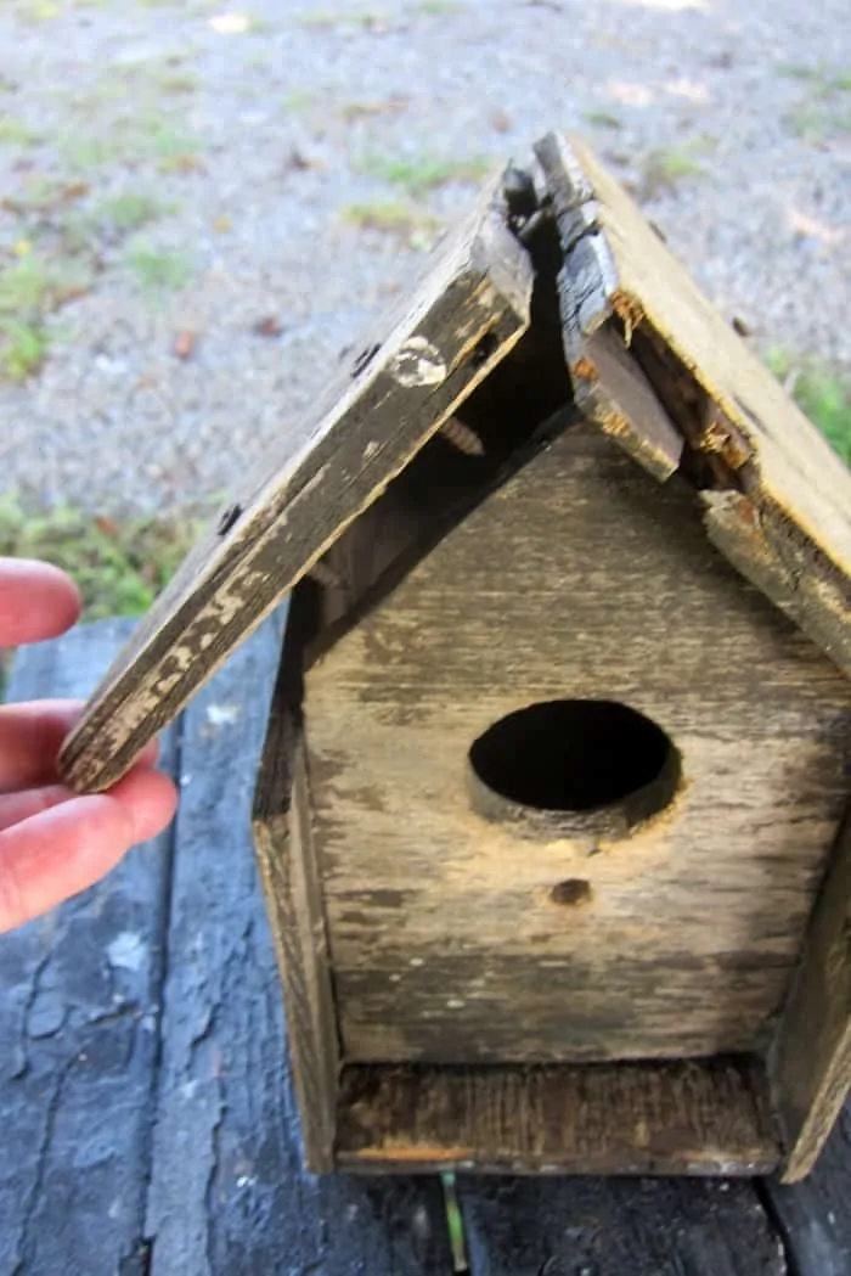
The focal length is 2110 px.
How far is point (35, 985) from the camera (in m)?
0.522
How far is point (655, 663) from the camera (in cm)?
40.5
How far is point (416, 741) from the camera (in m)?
0.419
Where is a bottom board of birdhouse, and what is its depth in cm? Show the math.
Location: (561, 1119)
Opposite edges: (338, 1116), (771, 1119)
Size in the image = √((771 - 338)² + (1119 - 1116)²) = 433 px
Actual size ≈ 9.9 cm
Depth = focal length · actual size / size in the image = 2110 · 9.9 / 433 = 48.2 cm
